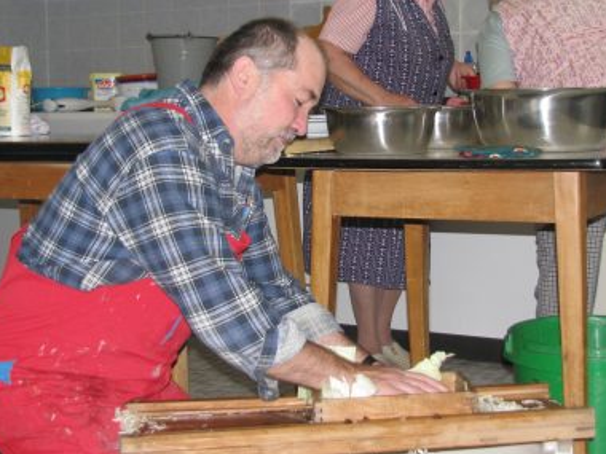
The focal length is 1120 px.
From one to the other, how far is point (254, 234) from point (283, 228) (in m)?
1.08

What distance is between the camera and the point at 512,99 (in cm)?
230

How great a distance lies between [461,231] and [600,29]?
125cm

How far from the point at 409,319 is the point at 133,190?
1.88 metres

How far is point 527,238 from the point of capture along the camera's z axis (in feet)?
12.0

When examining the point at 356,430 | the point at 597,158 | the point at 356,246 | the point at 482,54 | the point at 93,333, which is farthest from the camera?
the point at 356,246

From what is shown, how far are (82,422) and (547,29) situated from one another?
1.55 m

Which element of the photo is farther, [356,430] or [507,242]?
[507,242]

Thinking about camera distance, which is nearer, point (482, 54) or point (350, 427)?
point (350, 427)

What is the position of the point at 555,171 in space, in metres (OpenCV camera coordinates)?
(0.47, -0.10, 2.07)

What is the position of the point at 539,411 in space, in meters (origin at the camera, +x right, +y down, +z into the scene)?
(0.31, 0.24, 1.44)

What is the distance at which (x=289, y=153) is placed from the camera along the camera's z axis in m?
2.51

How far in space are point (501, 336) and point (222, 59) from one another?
7.31 ft

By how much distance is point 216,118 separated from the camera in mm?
1740

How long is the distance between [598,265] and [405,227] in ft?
2.08

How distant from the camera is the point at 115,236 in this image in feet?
5.52

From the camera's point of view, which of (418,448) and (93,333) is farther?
(93,333)

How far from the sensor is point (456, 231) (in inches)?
149

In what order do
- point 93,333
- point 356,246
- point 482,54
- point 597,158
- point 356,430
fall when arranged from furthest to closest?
point 356,246, point 482,54, point 597,158, point 93,333, point 356,430

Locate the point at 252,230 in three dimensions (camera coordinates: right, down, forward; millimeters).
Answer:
(-88, 6, 1964)

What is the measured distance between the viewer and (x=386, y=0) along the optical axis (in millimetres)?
3330

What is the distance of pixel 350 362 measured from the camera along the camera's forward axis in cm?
167

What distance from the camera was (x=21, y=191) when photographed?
283 centimetres
